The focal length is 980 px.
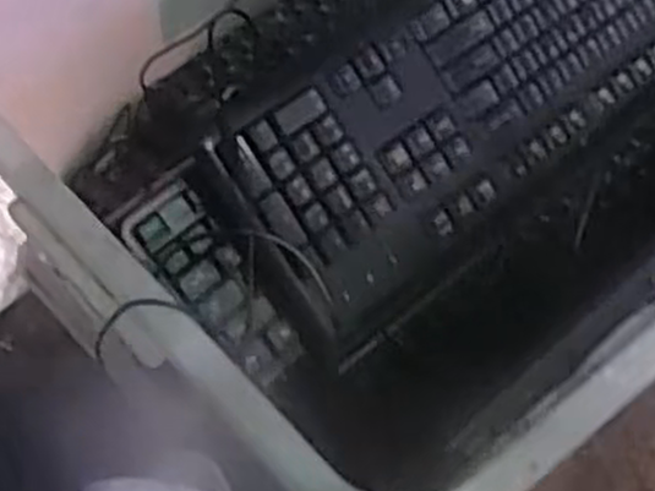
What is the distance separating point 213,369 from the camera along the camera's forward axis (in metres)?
0.46

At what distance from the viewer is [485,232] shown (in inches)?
23.75

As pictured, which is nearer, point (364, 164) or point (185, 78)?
point (364, 164)

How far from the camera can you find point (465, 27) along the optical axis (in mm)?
618

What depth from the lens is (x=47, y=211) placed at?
19.00 inches

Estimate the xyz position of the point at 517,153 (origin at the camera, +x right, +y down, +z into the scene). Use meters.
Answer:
(0.116, -0.057, 0.620)

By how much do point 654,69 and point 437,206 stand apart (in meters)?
0.19

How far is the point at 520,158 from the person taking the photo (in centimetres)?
62.1

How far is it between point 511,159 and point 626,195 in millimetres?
73

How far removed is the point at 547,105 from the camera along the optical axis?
2.077ft

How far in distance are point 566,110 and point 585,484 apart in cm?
32.3

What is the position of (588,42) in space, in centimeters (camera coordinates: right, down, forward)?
(16.7, -13.2, 65.1)

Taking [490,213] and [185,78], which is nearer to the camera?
[490,213]

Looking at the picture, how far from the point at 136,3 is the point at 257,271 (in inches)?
8.81

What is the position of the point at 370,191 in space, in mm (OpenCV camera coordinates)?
(25, -32, 584)

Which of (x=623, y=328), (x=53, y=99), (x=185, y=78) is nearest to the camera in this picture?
(x=623, y=328)

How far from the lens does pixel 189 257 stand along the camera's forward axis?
56.8 cm

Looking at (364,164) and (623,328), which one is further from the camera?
(364,164)

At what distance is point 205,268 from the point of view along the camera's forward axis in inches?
22.51

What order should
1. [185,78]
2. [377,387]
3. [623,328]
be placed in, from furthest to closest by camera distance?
1. [185,78]
2. [377,387]
3. [623,328]

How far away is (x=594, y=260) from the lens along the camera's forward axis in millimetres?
598

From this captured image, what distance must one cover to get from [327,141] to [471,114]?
9.9 centimetres

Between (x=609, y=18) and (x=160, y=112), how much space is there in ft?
1.02
